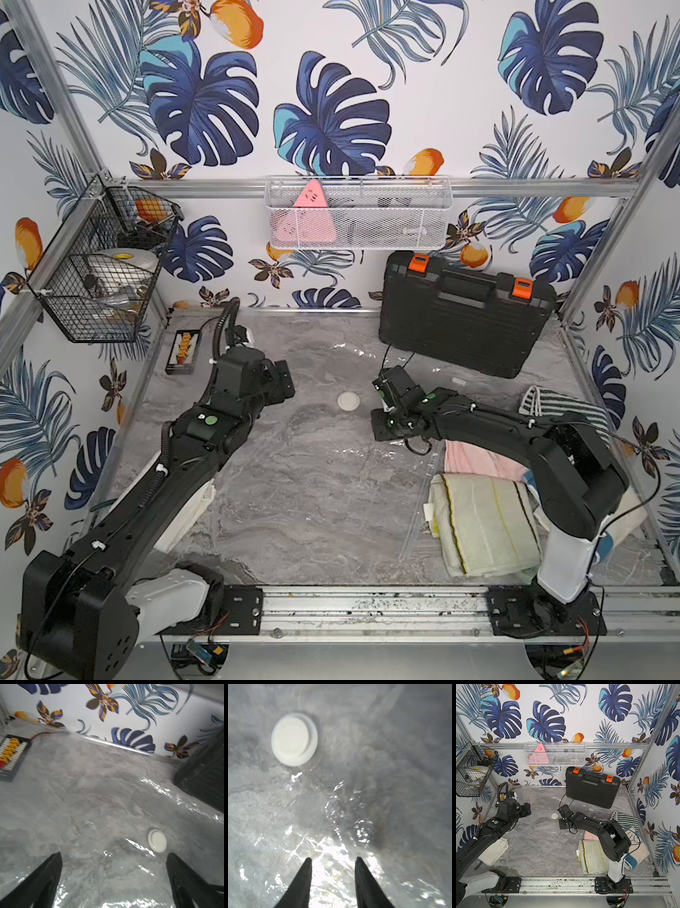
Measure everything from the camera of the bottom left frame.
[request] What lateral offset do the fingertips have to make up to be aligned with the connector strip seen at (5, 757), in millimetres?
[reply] 312 mm left
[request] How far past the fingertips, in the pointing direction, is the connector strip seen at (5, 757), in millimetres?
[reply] about 297 mm
